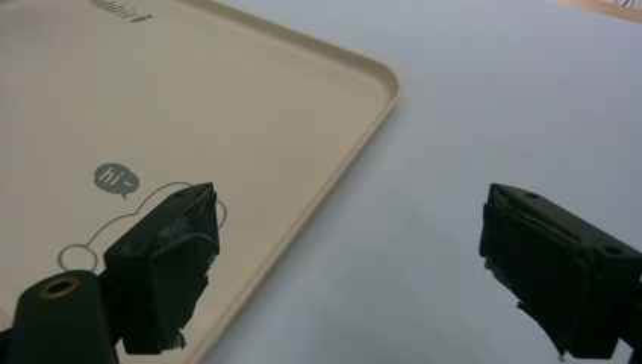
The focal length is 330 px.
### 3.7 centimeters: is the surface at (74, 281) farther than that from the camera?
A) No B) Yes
B)

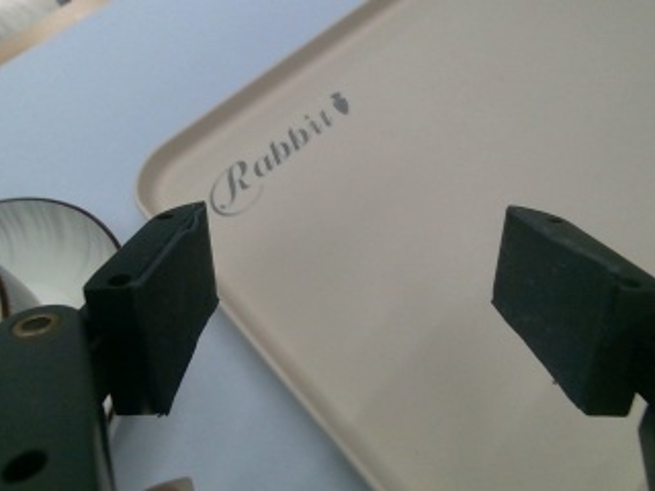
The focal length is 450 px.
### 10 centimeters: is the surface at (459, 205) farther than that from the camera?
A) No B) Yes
B)

